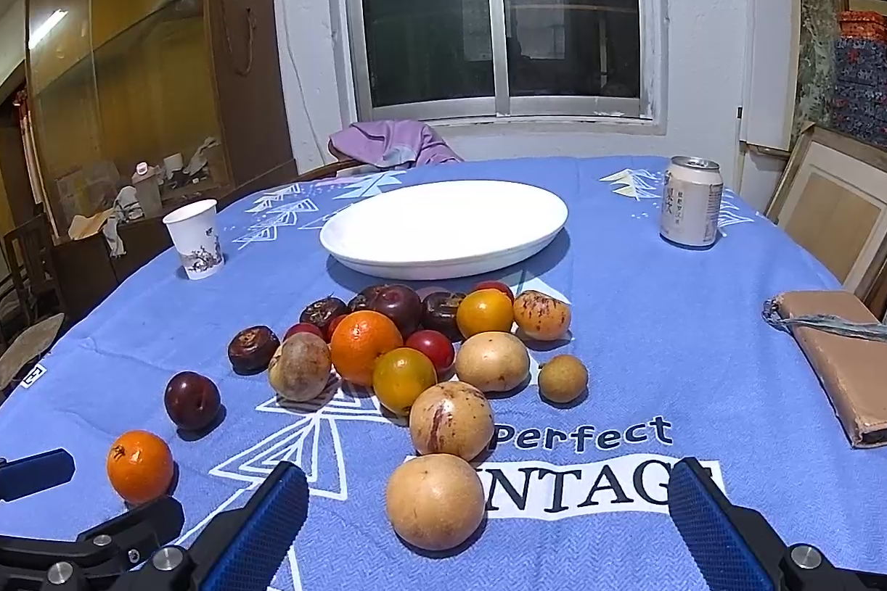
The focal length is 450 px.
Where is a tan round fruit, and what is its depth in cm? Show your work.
Position in the image: (453, 420)
Edges: (410, 413), (494, 424)
Span in pixels = sqrt((494 - 410)^2 + (424 - 413)^2) = 85 px
Actual span ≈ 4.2 cm
Distance = focal length * actual span / span in pixels = 450 * 4.2 / 85 = 22.2 cm
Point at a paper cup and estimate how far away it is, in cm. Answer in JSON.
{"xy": [191, 224], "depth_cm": 42.2}
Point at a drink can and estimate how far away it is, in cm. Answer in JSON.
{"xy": [691, 201], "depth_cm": 41.0}
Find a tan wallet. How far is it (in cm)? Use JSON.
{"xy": [852, 381], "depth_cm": 22.0}
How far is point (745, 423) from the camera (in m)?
0.230
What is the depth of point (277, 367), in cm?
25.5
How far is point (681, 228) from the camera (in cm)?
42.9
